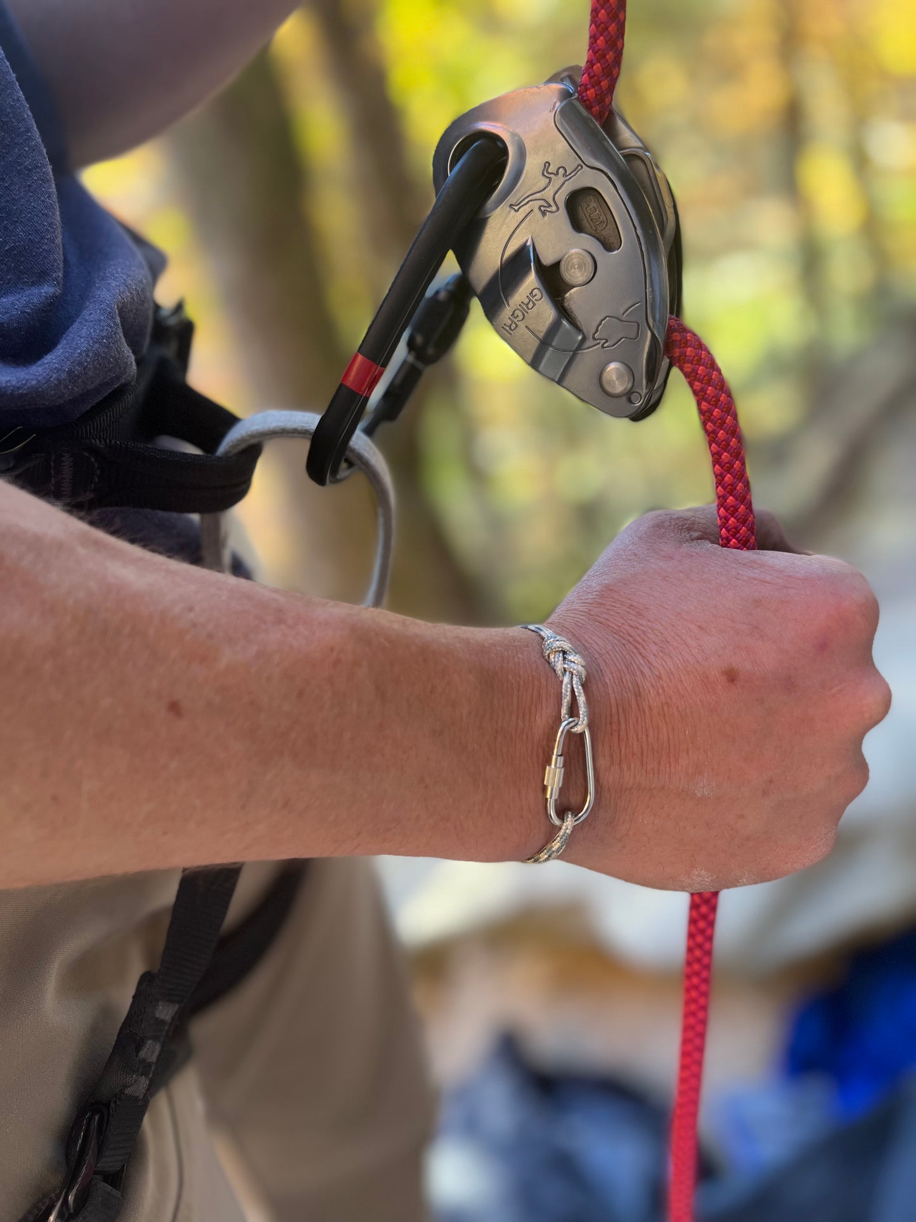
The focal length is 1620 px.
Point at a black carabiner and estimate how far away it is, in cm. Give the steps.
Pixel: (403, 302)
Edge pixels: (310, 475), (491, 136)
Span in the image = sqrt((491 - 310)^2 + (475 - 136)^2) = 384 px
Physical span ≈ 10.6 cm
Distance = focal length * physical span / span in the image = 1620 * 10.6 / 384 = 44.7 cm
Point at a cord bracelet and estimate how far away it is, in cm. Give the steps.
Pixel: (568, 723)
Edge pixels: (558, 855), (563, 638)
Span in the image = sqrt((563 - 558)^2 + (855 - 638)^2) = 217 px
Physical span ≈ 5.7 cm
Distance = focal length * physical span / span in the image = 1620 * 5.7 / 217 = 42.6 cm
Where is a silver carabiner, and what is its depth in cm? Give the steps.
Pixel: (560, 771)
Edge pixels: (561, 826), (572, 718)
Span in the image = sqrt((572 - 561)^2 + (826 - 718)^2) = 109 px
Physical span ≈ 2.9 cm
Distance = focal length * physical span / span in the image = 1620 * 2.9 / 109 = 43.1 cm
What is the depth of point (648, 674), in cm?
43.4
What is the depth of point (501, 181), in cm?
43.9
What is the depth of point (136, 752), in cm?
38.3
